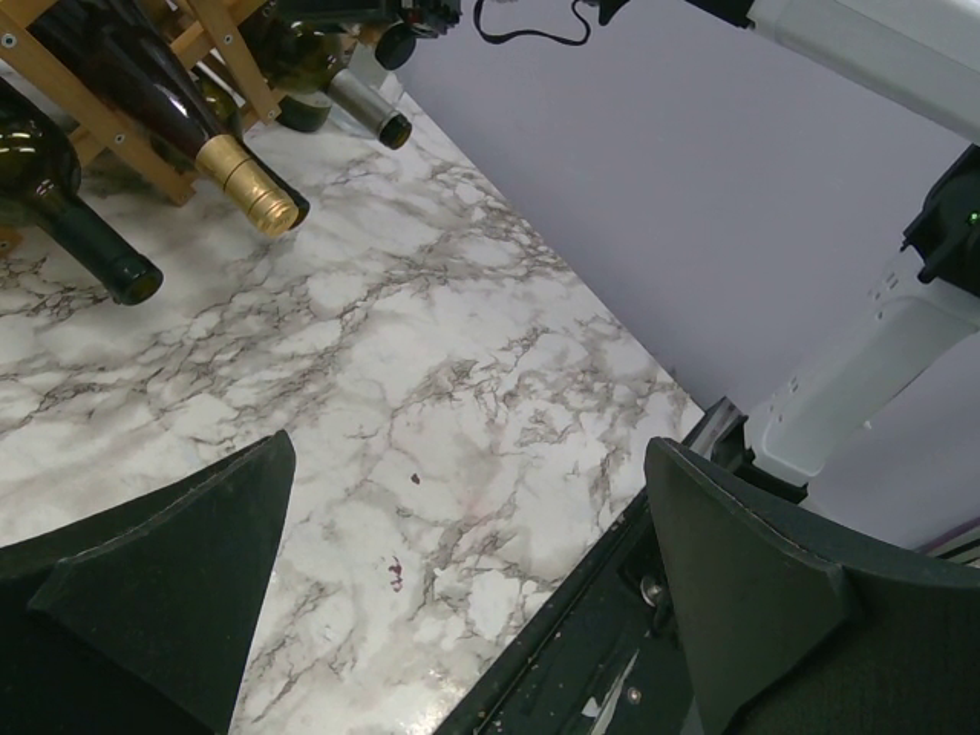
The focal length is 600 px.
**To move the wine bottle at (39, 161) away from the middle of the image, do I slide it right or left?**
Left

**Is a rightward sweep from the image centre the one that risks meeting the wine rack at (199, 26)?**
No

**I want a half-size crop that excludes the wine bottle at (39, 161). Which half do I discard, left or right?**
Left

